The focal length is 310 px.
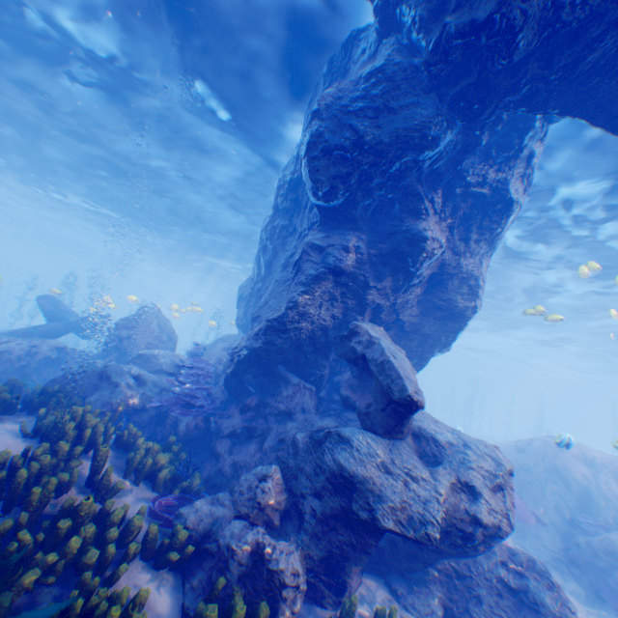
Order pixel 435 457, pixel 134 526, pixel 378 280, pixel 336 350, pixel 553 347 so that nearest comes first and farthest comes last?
pixel 134 526 → pixel 435 457 → pixel 336 350 → pixel 378 280 → pixel 553 347

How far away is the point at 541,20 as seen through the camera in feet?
15.5

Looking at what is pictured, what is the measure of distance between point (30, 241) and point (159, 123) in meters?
52.9

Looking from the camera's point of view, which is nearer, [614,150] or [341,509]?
[341,509]

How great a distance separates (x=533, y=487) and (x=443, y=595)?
33.4ft

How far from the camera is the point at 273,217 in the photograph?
12.5m

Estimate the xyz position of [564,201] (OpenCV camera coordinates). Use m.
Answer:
(10.29, -4.34, 12.45)

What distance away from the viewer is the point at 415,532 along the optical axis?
477 cm

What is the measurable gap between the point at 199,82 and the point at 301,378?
10835 millimetres

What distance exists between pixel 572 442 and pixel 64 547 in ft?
42.3

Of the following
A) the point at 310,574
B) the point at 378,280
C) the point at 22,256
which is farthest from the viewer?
the point at 22,256

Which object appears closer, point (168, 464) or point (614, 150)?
point (168, 464)

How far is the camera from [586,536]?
425 inches

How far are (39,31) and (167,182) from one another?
28.1 feet

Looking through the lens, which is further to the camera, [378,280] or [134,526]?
[378,280]

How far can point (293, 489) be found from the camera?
18.6 ft

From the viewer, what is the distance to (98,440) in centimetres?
585

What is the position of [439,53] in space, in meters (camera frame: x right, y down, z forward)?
(2.35, -4.59, 5.55)

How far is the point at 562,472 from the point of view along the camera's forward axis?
13.2m

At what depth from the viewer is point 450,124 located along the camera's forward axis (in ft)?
22.0

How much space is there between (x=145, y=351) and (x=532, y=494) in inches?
659

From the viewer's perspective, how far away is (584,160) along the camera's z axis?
10352mm

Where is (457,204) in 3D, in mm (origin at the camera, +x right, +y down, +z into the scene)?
(3965, -2803, 8266)
